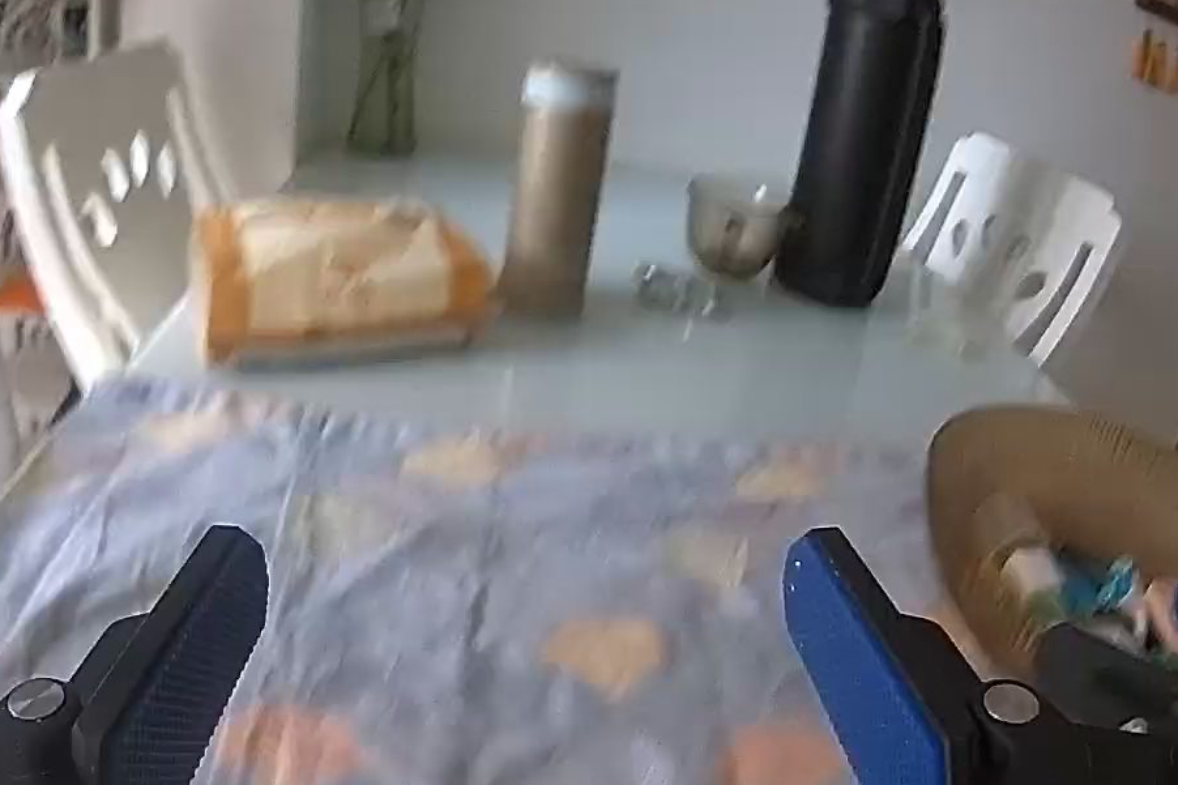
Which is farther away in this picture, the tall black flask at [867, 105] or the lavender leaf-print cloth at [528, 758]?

the tall black flask

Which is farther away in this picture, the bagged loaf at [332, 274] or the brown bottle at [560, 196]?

the brown bottle

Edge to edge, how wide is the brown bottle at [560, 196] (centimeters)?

6 cm

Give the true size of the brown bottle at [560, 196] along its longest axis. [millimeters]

197 mm

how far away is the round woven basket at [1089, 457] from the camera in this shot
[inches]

16 in

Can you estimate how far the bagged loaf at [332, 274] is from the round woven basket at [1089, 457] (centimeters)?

50 cm

